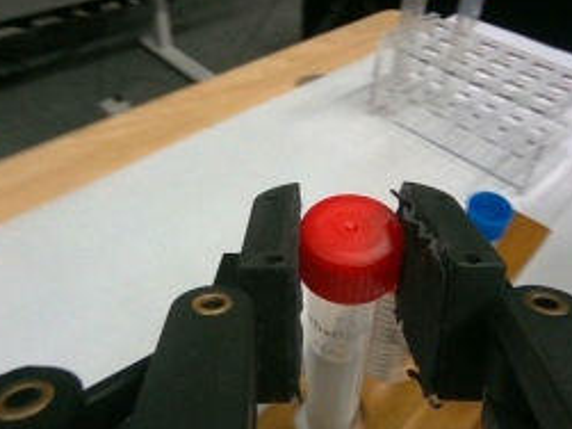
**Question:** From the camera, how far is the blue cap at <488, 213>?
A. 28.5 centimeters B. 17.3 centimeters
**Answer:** B.

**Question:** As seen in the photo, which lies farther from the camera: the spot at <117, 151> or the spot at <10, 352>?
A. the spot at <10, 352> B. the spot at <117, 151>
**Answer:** B.

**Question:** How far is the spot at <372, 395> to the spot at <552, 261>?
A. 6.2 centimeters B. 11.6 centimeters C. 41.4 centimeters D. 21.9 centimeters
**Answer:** D.

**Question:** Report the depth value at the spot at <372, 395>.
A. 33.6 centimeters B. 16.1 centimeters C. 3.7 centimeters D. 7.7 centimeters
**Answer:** B.

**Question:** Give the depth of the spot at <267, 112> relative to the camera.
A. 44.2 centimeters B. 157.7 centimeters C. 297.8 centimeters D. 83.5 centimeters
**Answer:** A.

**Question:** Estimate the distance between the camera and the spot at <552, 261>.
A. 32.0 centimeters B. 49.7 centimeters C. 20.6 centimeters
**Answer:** A.

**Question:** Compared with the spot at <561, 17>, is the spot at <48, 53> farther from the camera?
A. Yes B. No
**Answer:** A.

